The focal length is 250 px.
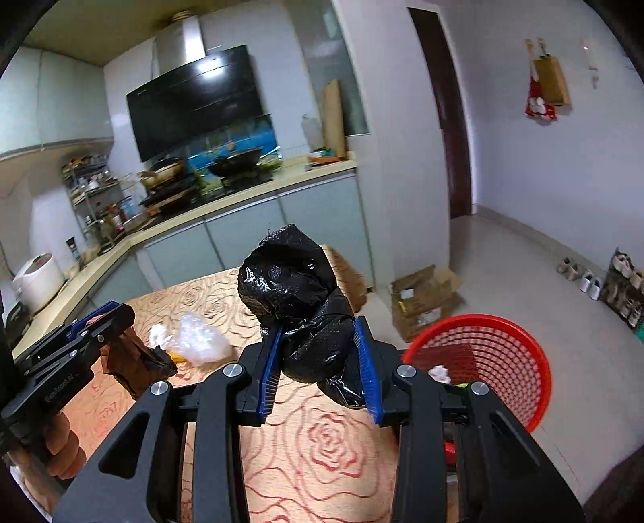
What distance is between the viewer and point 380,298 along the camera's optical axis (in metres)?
1.375

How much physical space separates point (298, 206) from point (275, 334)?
1.058 metres

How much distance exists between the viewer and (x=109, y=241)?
1.002 metres

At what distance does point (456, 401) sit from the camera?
0.208ft

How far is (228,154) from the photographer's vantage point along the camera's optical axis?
111.0 cm

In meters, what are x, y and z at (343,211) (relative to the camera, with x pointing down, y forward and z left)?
(-0.257, 1.173, -0.116)

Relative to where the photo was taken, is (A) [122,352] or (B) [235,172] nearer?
(A) [122,352]

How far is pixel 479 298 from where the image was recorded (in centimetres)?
115.6

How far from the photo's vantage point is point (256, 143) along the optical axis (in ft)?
4.664

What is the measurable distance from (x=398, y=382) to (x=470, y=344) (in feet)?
1.068

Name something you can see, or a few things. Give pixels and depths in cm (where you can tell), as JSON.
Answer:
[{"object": "clear crumpled plastic wrapper", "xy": [201, 340]}, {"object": "white scrap", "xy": [441, 372], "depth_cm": 30.9}, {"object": "bunched black plastic bag", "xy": [298, 298], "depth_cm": 11.2}, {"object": "red mesh basket", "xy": [503, 362]}, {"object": "opened cardboard box", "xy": [427, 298], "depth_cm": 98.7}]

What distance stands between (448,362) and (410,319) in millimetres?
709

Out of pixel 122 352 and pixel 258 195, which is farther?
pixel 258 195

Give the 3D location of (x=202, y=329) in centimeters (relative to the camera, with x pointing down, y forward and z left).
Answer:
(9.4, 31.9, 16.8)

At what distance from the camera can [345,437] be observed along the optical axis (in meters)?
0.206

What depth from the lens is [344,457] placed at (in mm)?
186

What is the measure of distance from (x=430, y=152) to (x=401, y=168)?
155 mm

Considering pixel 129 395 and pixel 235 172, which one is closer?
pixel 129 395
